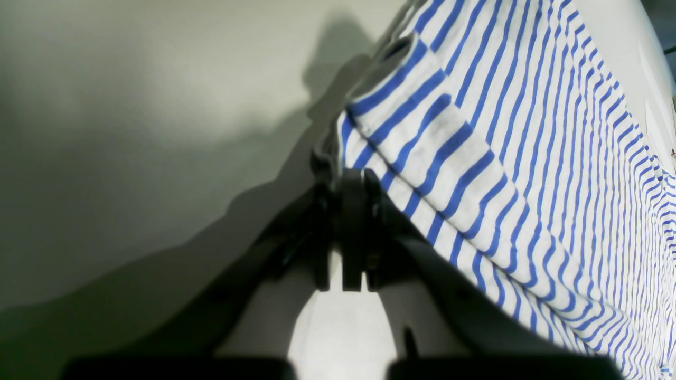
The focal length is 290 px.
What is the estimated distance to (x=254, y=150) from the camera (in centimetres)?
10.7

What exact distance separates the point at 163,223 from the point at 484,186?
16.2cm

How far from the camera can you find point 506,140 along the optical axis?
0.693 ft

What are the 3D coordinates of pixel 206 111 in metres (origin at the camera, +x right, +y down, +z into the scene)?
(-0.048, -0.029, 0.100)

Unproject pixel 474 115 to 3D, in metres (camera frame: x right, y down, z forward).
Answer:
(0.087, -0.052, 0.192)

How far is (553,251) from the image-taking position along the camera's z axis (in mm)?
210

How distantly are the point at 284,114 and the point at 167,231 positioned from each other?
0.060m

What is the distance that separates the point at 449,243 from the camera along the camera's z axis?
157 millimetres

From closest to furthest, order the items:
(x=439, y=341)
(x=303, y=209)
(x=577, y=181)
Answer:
(x=439, y=341) < (x=303, y=209) < (x=577, y=181)

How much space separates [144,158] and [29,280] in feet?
0.139

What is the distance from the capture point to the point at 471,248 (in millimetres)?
168

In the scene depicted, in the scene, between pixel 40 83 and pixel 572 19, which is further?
pixel 572 19

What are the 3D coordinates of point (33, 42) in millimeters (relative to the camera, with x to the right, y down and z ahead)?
(-89, -43, 79)

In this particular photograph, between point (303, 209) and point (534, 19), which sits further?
point (534, 19)

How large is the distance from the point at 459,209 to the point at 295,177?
0.094m

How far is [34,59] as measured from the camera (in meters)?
0.079

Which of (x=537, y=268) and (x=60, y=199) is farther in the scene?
(x=537, y=268)

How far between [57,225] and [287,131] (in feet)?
0.246

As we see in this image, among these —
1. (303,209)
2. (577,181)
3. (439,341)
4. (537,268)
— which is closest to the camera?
(439,341)

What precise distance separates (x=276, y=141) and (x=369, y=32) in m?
0.080

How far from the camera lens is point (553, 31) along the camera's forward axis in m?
0.286

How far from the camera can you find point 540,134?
0.243 metres

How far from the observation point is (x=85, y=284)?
3.15 inches
